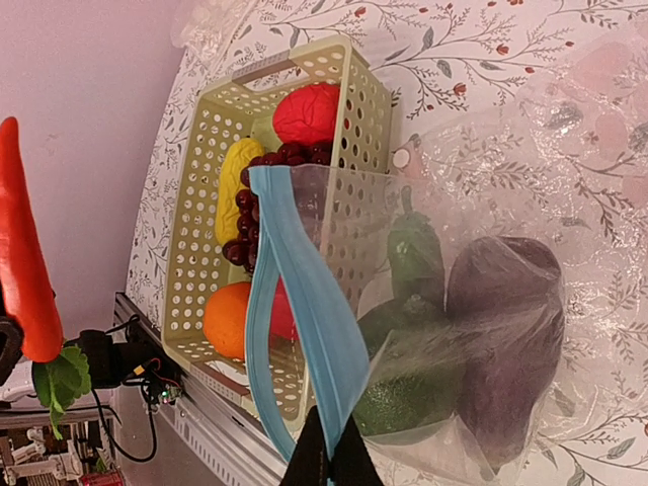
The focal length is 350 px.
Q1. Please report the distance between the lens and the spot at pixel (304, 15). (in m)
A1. 0.382

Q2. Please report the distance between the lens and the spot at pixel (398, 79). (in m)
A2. 0.289

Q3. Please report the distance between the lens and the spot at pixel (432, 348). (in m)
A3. 0.204

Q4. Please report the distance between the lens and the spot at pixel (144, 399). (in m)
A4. 0.531

